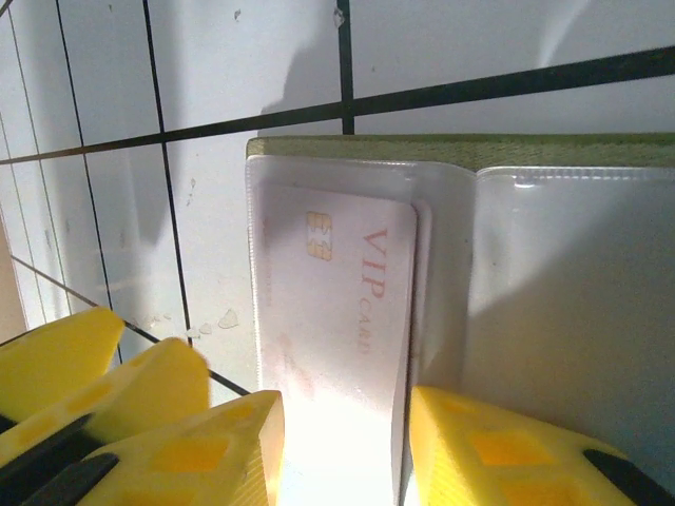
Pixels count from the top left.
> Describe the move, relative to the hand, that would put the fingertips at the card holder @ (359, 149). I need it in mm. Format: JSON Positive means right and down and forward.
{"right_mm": 3, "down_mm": -51, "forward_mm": 33}
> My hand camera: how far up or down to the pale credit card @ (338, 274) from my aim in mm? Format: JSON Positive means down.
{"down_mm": -21}
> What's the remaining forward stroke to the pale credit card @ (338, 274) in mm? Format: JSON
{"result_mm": 26}
